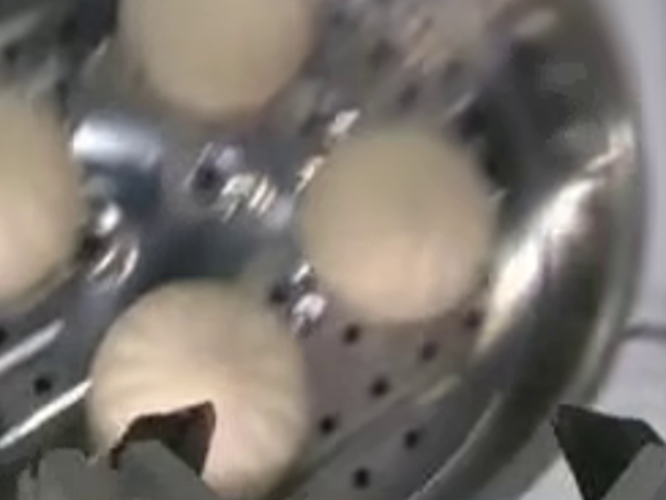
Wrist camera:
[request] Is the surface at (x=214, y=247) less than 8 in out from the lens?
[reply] no
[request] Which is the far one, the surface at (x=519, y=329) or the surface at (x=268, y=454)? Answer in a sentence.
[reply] It's the surface at (x=519, y=329).
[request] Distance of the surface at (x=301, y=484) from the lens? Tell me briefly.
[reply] 13.0 in from the camera.
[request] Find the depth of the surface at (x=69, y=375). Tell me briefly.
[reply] Around 12.6 in.
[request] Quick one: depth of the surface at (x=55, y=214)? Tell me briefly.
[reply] About 11.6 in from the camera.
